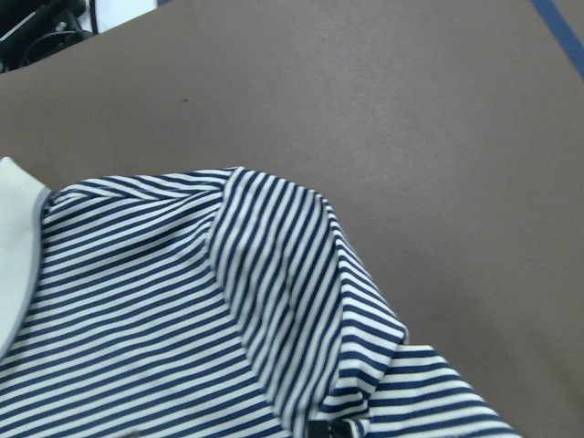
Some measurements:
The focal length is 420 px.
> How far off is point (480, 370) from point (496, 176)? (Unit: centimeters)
About 9.7 cm apart.
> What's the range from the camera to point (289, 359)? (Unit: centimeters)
Point (289, 359) sits about 20.4 cm away.
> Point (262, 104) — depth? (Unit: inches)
It's roughly 10.1 in from the lens.
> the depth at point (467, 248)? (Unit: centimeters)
The depth is 21.3 cm.
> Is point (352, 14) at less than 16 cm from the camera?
No.
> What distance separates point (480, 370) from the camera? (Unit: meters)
I'd say 0.197 m.
